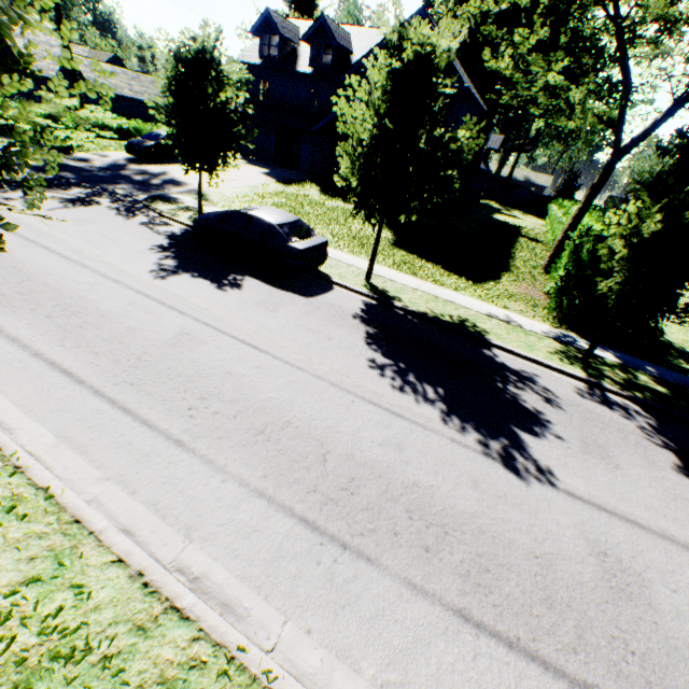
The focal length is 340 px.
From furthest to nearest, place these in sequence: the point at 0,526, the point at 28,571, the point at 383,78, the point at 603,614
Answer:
the point at 383,78 → the point at 603,614 → the point at 0,526 → the point at 28,571

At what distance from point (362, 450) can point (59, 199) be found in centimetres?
1541

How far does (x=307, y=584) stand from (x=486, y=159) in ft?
144

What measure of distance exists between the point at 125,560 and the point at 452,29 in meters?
12.9

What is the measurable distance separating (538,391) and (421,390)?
10.4 feet

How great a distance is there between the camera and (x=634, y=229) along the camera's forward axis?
27.2 feet

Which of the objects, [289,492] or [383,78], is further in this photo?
[383,78]

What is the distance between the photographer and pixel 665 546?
5105 millimetres

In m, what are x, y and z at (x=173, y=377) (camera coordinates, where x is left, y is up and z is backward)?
(3.01, -0.58, -6.08)

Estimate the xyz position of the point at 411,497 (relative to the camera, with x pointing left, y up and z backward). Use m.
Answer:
(-0.96, -2.20, -4.93)

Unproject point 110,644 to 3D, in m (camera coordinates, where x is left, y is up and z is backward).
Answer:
(1.99, -2.54, -2.92)

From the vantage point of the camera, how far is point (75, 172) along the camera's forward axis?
17.2 meters

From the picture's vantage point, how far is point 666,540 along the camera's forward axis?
5.19 m

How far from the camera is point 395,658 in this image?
3.35 meters

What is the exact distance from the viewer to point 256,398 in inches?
237

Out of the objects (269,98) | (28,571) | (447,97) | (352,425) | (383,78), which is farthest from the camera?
(269,98)

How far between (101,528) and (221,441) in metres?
1.69

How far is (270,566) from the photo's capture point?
3.81m

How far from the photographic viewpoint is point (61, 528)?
3615mm

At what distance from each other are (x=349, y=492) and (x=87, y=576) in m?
2.95

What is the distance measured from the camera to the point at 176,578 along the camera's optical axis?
11.3ft

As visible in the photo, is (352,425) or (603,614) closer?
(603,614)

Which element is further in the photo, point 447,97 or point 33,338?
point 447,97
